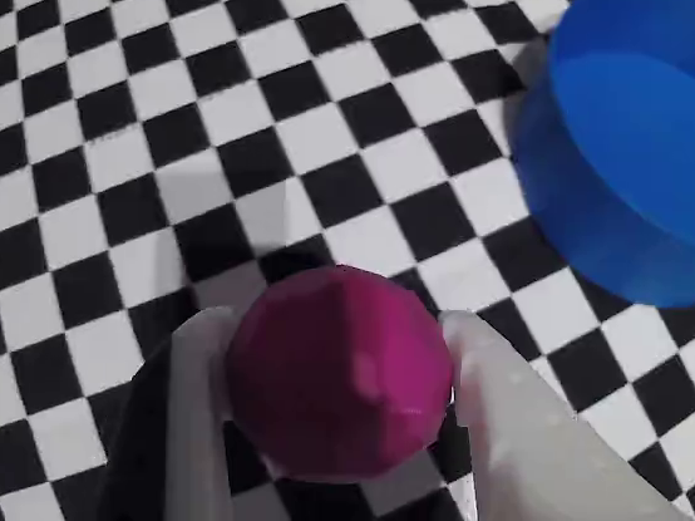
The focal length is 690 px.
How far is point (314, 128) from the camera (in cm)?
21.2
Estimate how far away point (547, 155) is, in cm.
18.1
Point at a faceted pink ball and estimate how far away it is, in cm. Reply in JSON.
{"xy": [339, 360], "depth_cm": 9.7}
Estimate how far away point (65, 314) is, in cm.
18.0
